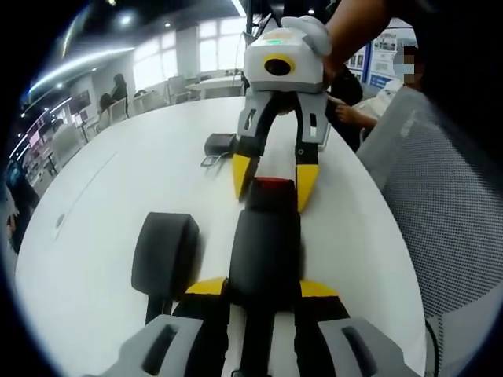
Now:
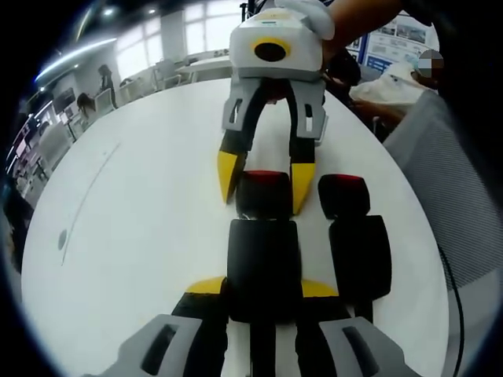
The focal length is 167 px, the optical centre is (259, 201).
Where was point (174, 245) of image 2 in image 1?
[127, 227]
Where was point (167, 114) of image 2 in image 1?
[158, 128]
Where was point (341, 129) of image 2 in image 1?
hidden
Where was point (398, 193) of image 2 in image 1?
[357, 199]
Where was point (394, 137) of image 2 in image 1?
[367, 143]
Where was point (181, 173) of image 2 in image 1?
[149, 177]
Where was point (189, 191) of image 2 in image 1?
[149, 190]
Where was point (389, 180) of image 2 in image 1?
[349, 186]
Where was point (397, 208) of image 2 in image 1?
[351, 215]
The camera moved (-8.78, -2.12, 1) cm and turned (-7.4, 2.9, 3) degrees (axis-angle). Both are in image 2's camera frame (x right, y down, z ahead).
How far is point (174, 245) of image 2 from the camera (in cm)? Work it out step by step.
Match in image 1: (127, 227)
Lens distortion: too large to triangulate
Depth by eye: about 14.0 cm
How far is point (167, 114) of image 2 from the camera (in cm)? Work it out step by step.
Match in image 1: (158, 128)
Lens distortion: too large to triangulate
Depth by eye: about 32.8 cm
